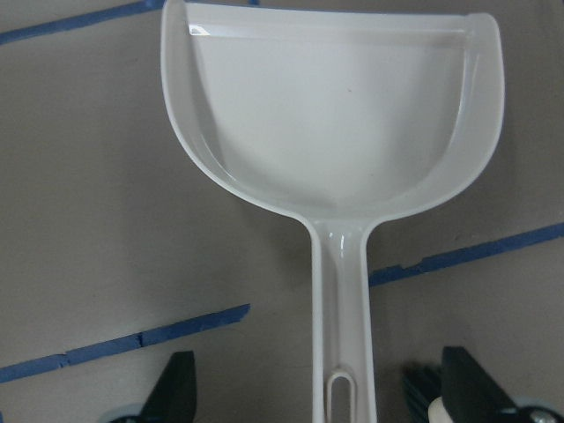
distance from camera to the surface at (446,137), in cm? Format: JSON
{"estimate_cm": 30.3}

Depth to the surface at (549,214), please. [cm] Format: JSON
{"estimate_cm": 29.9}

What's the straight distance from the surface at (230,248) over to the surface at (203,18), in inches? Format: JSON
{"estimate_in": 6.7}

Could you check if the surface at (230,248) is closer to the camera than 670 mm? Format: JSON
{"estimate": true}

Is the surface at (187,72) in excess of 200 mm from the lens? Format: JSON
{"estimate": true}

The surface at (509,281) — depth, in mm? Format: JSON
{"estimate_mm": 293}

